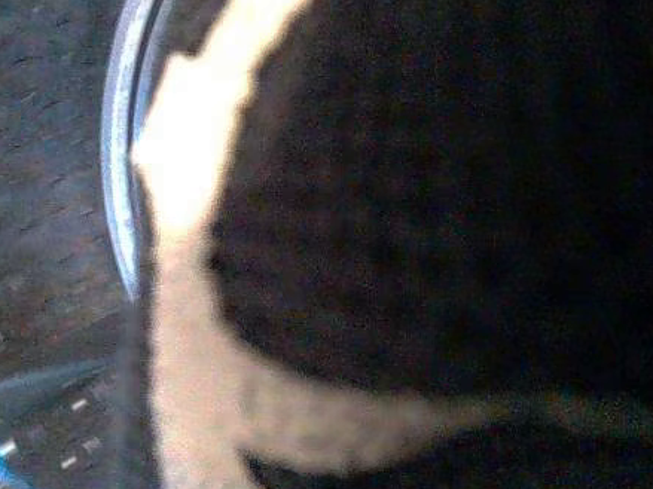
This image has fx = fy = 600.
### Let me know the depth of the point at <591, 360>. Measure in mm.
approximately 61 mm

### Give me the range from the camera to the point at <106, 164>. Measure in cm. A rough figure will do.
approximately 42 cm

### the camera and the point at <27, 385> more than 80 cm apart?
no

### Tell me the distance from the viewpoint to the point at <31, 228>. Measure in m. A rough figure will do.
approximately 0.40 m

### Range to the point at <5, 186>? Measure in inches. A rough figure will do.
approximately 15 in

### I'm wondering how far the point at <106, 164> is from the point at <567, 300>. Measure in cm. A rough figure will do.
approximately 40 cm

